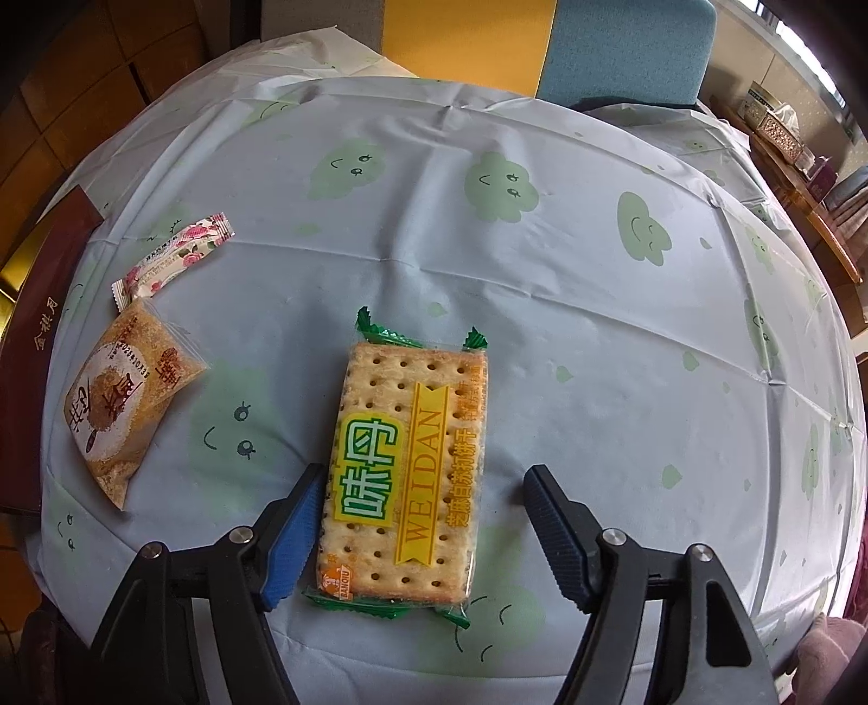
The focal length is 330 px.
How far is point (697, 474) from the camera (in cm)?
11.6
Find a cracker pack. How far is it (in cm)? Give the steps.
Pixel: (410, 472)
Edges: (332, 457), (480, 474)
Size in pixels = sqrt((480 - 332)**2 + (474 - 457)**2) = 149 px
Physical size ~ 4.6 cm
Distance = focal length * physical size / size in pixels = 330 * 4.6 / 149 = 10.2 cm
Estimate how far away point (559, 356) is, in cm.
13.3
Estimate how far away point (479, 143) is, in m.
0.178
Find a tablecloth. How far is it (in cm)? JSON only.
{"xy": [597, 326], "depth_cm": 13.9}
